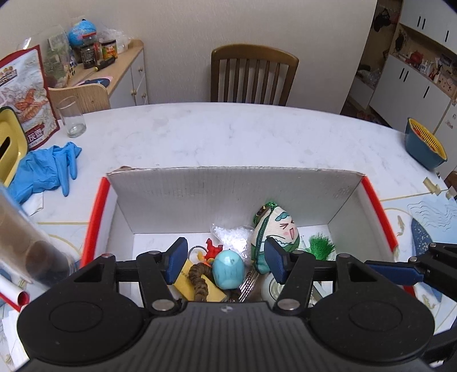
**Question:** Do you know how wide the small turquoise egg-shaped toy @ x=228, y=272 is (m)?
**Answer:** About 0.030 m across.

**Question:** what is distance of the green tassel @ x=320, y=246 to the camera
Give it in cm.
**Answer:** About 26.1 cm from the camera.

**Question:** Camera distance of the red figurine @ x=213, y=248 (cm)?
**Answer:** Maybe 20.9 cm.

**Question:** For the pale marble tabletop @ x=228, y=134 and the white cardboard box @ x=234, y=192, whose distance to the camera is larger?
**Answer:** Looks like the pale marble tabletop.

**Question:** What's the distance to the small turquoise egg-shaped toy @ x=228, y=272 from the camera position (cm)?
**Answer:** Close to 18.9 cm.

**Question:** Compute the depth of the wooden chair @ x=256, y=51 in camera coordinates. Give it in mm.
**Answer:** The camera is 865 mm from the wooden chair @ x=256, y=51.

